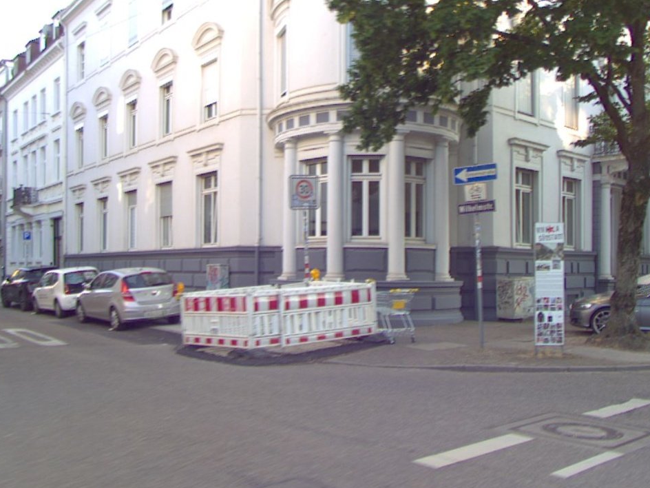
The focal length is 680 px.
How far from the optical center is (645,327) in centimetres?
1333

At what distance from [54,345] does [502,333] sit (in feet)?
30.1

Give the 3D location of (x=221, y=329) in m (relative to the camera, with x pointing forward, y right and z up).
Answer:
(12.49, -1.92, -1.53)

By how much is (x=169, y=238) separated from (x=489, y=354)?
47.1ft

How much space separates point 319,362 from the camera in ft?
37.0

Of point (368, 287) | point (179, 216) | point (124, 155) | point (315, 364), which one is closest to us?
point (315, 364)

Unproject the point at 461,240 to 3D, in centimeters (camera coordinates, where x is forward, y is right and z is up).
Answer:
(1894, 368, 9)

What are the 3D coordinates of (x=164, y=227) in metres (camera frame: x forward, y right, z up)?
(23.69, -5.64, 0.54)

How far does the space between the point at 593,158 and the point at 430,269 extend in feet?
30.0

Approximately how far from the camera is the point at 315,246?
17.2m

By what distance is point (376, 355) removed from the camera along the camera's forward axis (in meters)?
11.9

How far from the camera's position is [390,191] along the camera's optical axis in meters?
16.8

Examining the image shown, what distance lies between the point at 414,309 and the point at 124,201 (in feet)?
46.0

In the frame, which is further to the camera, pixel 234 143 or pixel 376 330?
pixel 234 143

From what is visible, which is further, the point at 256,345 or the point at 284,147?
the point at 284,147

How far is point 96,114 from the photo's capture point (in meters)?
28.7

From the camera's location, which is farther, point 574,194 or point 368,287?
point 574,194

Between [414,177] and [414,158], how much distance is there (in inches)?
18.3

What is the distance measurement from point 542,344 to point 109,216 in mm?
19253

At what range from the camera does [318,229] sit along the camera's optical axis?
57.2 ft

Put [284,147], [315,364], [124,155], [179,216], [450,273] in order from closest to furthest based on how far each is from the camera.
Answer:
[315,364] → [450,273] → [284,147] → [179,216] → [124,155]

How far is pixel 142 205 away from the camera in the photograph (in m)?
24.5

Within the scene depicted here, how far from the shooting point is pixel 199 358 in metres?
11.7
